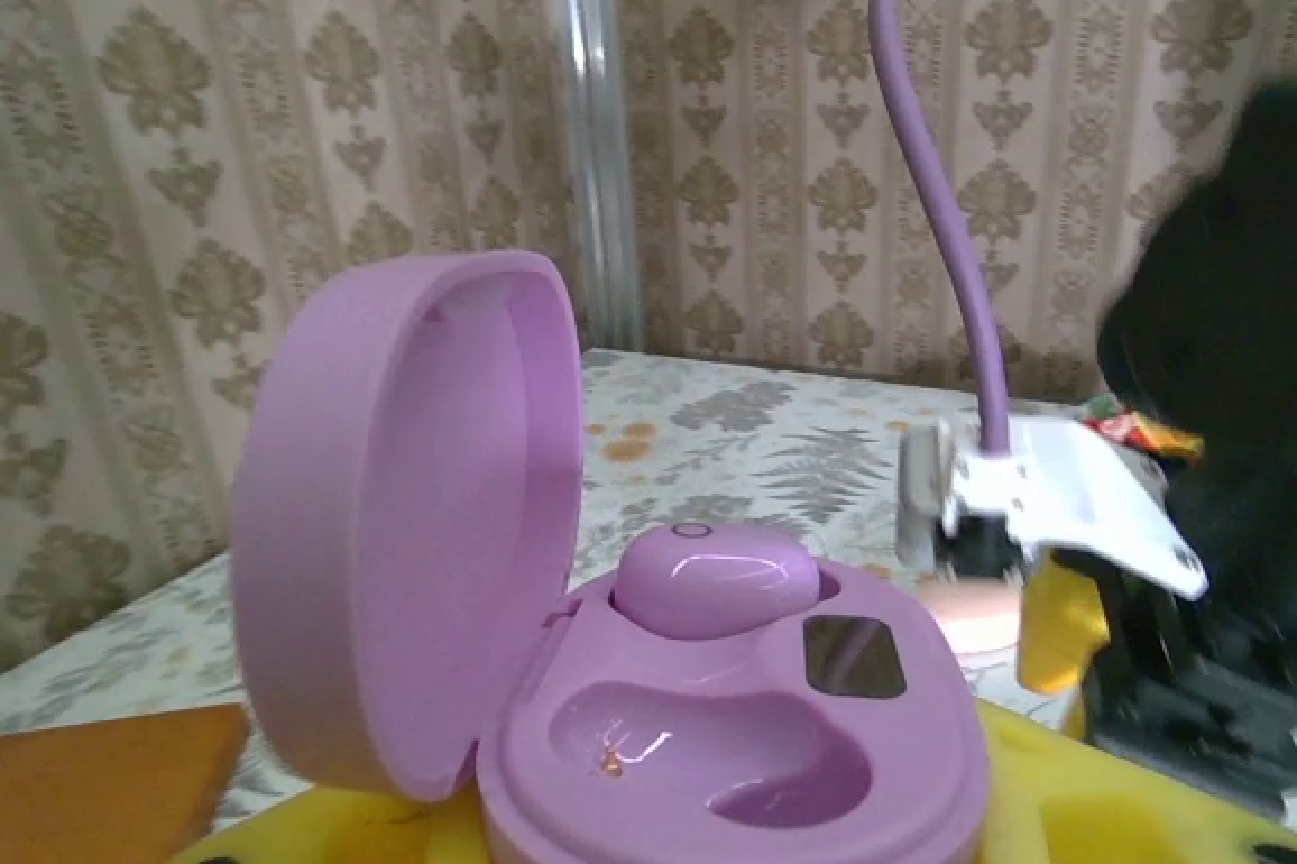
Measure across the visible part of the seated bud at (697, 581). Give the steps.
Physical size: about 2.1 cm
Edge pixels: (615, 581), (820, 581)
Size in the image = 820 - 615 = 205 px
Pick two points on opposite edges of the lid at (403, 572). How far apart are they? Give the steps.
Physical size: about 3.6 cm
Edge pixels: (397, 790), (413, 256)
Size in the image = sqrt((413 - 397)^2 + (790 - 256)^2) = 534 px
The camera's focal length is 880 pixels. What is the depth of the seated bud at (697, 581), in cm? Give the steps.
Depth = focal length * physical size / size in the image = 880 * 2.1 / 205 = 9.0 cm
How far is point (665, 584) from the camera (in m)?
0.086
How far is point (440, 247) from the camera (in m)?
0.746
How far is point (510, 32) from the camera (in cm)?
78.6
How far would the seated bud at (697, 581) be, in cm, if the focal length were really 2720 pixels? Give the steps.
Depth = focal length * physical size / size in the image = 2720 * 2.1 / 205 = 27.9 cm
